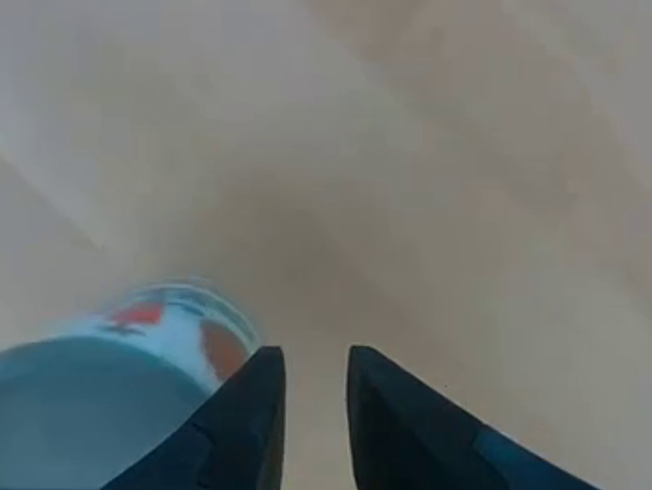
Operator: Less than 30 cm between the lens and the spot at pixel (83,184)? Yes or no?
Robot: yes
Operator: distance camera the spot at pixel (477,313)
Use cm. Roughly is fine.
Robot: 19 cm
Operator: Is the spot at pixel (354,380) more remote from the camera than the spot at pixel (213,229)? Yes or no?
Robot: no
